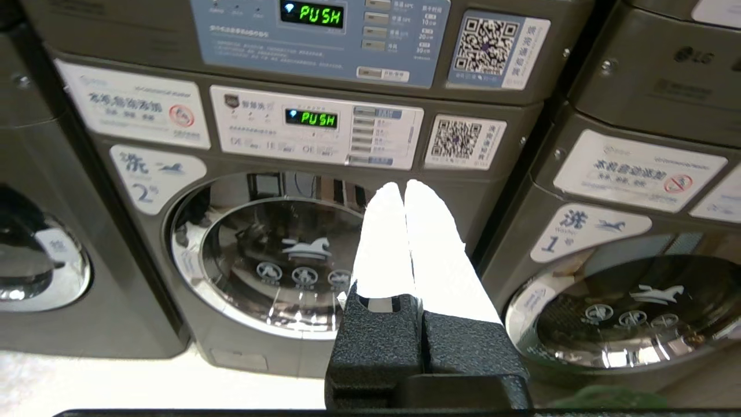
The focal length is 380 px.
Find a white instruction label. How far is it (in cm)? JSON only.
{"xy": [623, 171], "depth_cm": 53.6}
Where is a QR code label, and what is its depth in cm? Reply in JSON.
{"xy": [466, 138], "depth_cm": 54.0}
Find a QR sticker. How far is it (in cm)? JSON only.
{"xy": [487, 36], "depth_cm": 43.6}
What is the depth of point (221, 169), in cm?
58.1
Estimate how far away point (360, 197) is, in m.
0.628
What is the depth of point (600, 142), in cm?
51.3
